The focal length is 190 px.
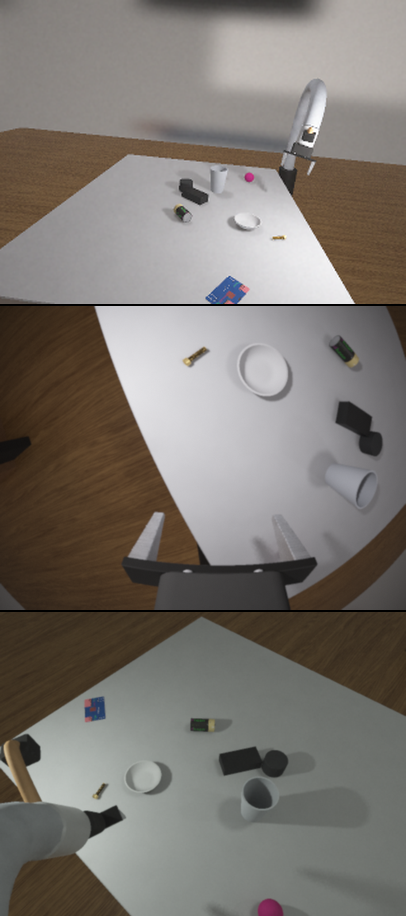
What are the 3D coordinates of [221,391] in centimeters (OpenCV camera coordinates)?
(2.7, -9.9, 26.5)

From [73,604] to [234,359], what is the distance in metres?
2.930

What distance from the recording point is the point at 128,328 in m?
0.226

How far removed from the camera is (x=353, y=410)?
266 mm

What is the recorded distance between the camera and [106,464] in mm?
1186

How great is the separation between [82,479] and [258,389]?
1.363 metres

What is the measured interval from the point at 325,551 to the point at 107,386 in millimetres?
1381

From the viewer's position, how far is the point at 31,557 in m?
1.282

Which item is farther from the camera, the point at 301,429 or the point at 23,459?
the point at 23,459

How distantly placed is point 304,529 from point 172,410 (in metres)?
0.349

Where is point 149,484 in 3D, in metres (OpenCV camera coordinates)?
(-0.373, 0.183, 1.249)

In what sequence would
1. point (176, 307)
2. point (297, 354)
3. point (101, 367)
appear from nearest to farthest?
1. point (176, 307)
2. point (297, 354)
3. point (101, 367)

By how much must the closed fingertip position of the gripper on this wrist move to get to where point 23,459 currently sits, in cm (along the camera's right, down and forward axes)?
(-152.6, -3.1, 95.7)

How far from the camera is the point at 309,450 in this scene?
0.302 m

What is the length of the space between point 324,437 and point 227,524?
0.792ft

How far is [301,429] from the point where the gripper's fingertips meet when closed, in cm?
24.6

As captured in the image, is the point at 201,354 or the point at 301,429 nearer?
the point at 201,354

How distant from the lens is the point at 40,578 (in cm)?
135.5

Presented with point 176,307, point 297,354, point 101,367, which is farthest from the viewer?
point 101,367

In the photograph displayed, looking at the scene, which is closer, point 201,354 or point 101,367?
point 201,354

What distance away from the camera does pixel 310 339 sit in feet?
0.845

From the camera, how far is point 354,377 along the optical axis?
28.1cm

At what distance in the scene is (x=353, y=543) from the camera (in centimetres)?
38.8

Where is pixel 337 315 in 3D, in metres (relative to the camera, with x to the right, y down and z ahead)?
(0.290, -0.307, 0.248)

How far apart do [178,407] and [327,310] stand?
0.378 metres

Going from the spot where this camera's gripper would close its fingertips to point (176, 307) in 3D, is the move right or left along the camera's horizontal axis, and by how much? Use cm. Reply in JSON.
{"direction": "left", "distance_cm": 5.2}
